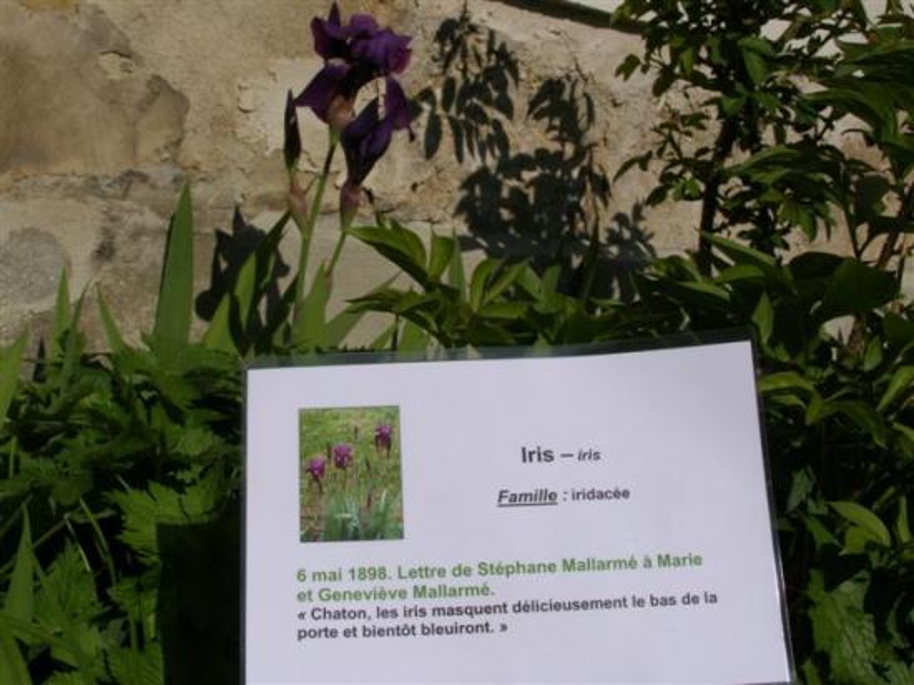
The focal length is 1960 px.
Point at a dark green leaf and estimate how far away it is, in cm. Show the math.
Location: (176, 281)
Endpoints: (168, 354), (185, 187)
Size in the image = sqrt((185 - 168)^2 + (354 - 187)^2) = 168 px
Physical size: about 11.8 cm
Depth = focal length * physical size / size in the image = 1960 * 11.8 / 168 = 137.7 cm
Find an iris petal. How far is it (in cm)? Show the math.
Location: (323, 88)
Endpoints: (309, 107), (339, 65)
Size in the image = sqrt((339 - 309)^2 + (107 - 65)^2) = 52 px
Physical size: about 3.5 cm
Depth = focal length * physical size / size in the image = 1960 * 3.5 / 52 = 131.9 cm
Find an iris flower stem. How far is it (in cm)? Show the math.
Location: (311, 226)
Endpoints: (294, 318), (331, 138)
Size in the image = sqrt((331 - 294)^2 + (318 - 138)^2) = 184 px
Physical size: about 12.6 cm
Depth = focal length * physical size / size in the image = 1960 * 12.6 / 184 = 134.2 cm
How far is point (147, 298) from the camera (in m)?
1.470
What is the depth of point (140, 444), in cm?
113.3
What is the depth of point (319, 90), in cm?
134.3
